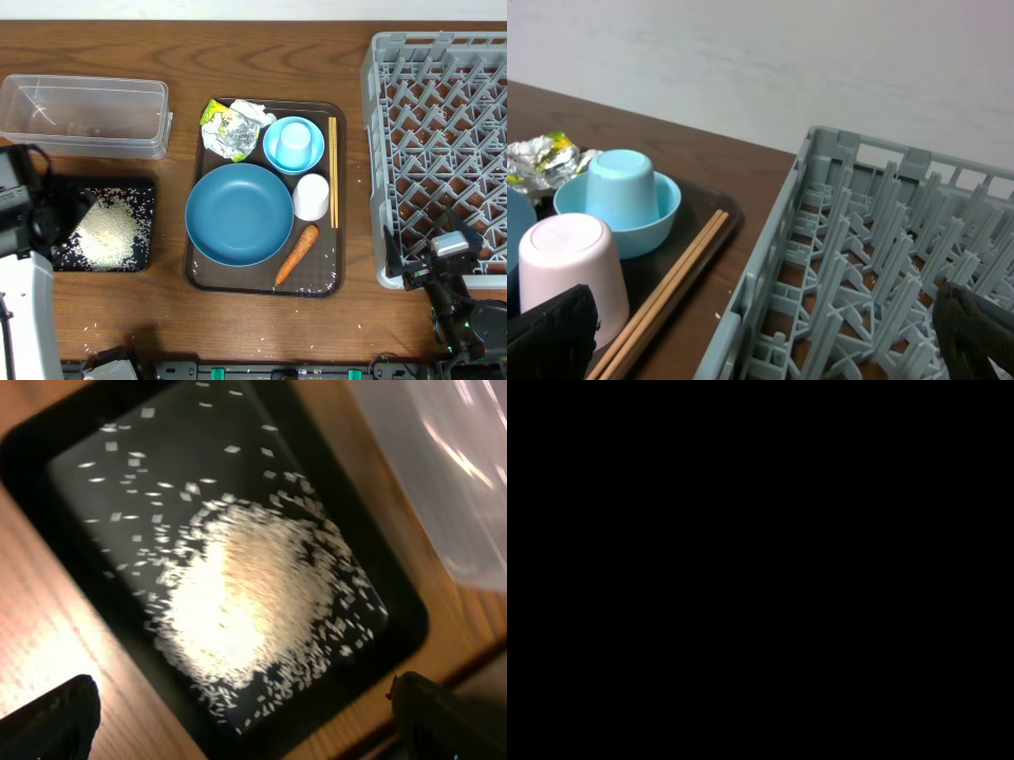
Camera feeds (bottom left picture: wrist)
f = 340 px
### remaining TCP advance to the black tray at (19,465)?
0.152 m

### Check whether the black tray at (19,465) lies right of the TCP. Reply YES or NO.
NO

